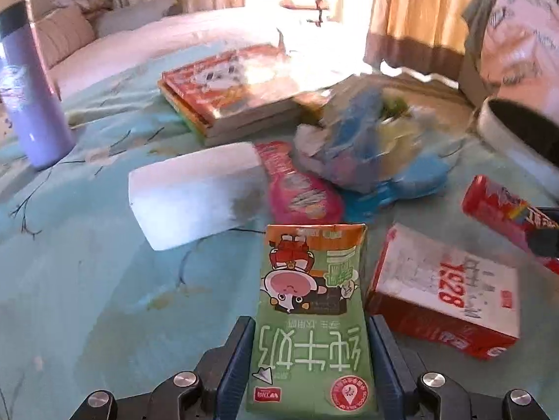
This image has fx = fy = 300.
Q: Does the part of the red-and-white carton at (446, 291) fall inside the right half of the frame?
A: yes
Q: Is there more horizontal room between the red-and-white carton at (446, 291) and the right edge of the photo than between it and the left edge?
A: no
